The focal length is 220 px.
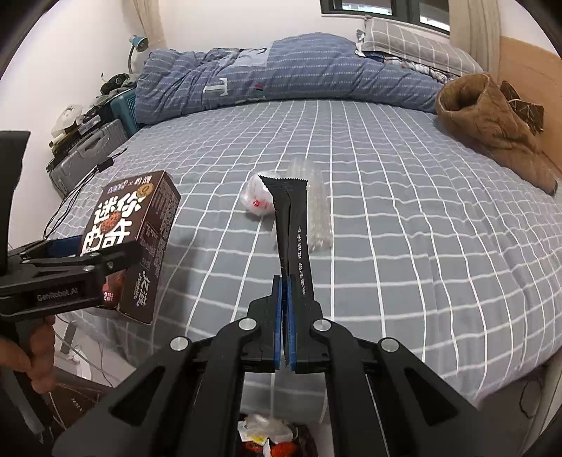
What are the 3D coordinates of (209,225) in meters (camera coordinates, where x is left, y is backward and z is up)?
(0.115, -0.310, 0.005)

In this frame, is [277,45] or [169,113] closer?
[277,45]

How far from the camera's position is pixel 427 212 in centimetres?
28.1

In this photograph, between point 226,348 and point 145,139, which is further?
point 145,139

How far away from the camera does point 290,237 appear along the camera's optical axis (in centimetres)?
12.4

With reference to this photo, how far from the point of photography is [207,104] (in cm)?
83.8

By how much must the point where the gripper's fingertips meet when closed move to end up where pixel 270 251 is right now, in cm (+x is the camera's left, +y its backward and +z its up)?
(2.0, -13.4, 0.9)

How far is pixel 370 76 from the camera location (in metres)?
0.641

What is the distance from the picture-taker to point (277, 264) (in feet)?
0.816

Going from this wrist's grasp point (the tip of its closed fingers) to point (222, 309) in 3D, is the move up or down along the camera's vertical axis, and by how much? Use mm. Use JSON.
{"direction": "down", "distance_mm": 48}

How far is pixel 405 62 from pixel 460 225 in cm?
83.3

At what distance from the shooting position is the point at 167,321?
0.206m

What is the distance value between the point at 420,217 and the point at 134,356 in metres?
0.434

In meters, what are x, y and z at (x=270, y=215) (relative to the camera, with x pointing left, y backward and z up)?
(0.022, -0.310, 0.020)

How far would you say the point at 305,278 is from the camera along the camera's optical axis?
0.118 meters

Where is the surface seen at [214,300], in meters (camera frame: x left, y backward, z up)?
(0.079, -0.221, -0.079)

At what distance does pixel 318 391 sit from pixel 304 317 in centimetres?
12.9

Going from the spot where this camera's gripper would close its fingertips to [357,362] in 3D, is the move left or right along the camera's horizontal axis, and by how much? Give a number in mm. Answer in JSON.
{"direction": "right", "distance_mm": 22}

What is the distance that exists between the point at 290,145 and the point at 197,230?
29.6 centimetres

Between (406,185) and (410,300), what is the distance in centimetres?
21.6

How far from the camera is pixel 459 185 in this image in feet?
1.035

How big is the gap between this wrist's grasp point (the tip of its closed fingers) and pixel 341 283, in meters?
0.108

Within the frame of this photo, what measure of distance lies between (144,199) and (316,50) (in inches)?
34.80

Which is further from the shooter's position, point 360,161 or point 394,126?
point 394,126

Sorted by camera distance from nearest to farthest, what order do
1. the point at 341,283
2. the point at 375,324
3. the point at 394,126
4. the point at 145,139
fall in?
the point at 375,324 → the point at 341,283 → the point at 394,126 → the point at 145,139

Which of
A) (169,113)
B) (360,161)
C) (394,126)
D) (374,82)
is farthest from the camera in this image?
(169,113)

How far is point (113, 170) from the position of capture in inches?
21.97
